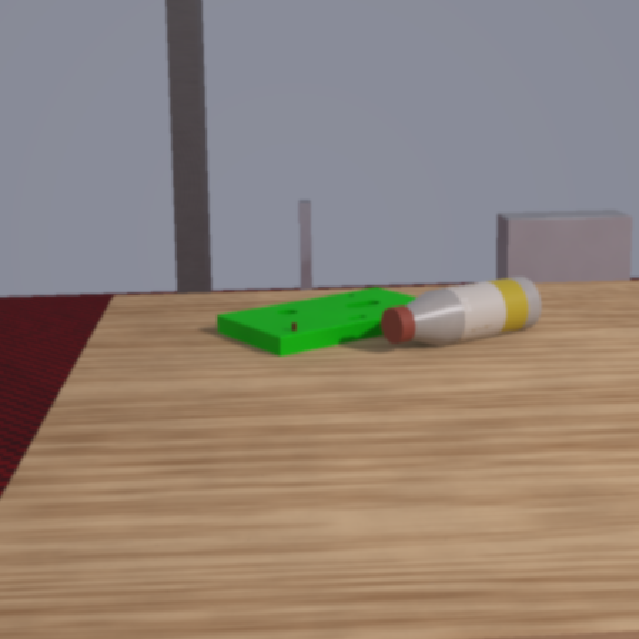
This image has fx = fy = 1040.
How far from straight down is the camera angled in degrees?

76

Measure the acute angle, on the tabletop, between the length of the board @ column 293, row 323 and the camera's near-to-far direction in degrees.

54

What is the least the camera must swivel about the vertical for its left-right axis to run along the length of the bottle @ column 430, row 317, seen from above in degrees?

32

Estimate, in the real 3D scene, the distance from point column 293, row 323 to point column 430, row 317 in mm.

113

